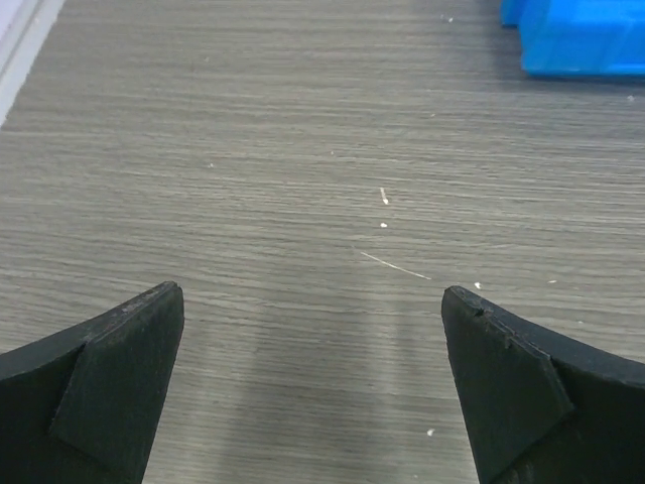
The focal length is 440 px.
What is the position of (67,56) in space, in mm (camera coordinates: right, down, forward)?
(-176, -127, 296)

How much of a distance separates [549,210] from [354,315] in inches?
4.62

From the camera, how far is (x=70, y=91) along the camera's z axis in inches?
11.10

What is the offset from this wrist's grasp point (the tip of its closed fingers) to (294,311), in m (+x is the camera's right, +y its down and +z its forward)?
(-0.010, 0.015, 0.063)

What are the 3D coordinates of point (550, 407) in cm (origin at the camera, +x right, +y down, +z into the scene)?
(4.3, 3.1, 8.1)

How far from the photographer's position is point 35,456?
0.235ft

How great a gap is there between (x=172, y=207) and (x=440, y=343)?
15.8cm

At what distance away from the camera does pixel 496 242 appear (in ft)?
0.73

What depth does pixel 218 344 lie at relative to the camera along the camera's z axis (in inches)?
8.17

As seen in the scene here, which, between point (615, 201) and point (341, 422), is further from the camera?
point (615, 201)

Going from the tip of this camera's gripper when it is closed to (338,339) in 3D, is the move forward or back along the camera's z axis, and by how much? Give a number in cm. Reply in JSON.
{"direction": "forward", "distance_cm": 5.6}

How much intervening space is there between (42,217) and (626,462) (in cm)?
27.4

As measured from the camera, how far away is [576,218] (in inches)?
8.88

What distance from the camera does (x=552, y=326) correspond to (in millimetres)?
203

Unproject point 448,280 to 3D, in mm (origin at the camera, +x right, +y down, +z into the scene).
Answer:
(62, 19, 215)

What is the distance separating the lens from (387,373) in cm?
19.8

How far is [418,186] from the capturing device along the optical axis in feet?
0.78

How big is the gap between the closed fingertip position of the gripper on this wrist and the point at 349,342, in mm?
64

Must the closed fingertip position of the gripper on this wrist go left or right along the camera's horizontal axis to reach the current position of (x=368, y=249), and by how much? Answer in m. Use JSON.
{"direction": "right", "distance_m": 0.027}

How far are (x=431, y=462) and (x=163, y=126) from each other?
0.762 feet

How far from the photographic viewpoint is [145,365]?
0.380ft

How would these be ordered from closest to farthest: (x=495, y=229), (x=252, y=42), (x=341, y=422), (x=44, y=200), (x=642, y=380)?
(x=642, y=380)
(x=341, y=422)
(x=495, y=229)
(x=44, y=200)
(x=252, y=42)

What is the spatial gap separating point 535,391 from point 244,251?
0.17 metres

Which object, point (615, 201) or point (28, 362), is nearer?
point (28, 362)

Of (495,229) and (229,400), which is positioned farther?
(495,229)

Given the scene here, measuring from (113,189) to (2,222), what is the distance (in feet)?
0.21

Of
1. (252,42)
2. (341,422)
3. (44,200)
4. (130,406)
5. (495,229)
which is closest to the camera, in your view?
(130,406)
